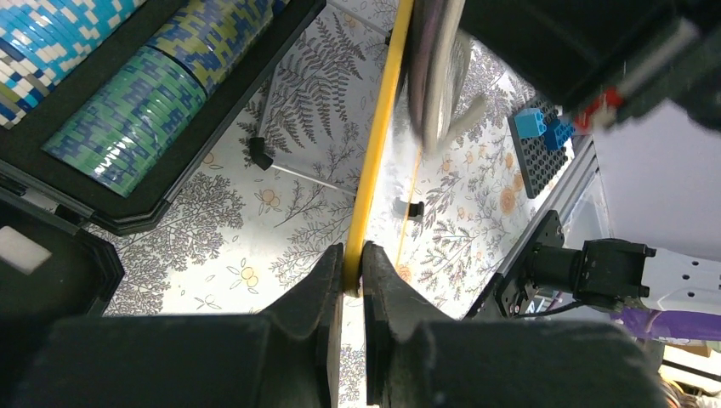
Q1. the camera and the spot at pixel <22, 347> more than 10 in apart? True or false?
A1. false

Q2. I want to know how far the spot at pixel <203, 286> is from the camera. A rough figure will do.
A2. 10 in

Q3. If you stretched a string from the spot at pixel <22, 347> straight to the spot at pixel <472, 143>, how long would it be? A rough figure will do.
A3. 17 in

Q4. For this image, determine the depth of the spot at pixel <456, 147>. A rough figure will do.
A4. 17 in

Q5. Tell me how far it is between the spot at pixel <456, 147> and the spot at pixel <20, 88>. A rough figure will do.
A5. 15 in

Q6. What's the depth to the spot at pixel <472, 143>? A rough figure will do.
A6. 18 in

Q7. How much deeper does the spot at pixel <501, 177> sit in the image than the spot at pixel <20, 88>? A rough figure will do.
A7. 14 in

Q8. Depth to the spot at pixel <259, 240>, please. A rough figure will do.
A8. 11 in

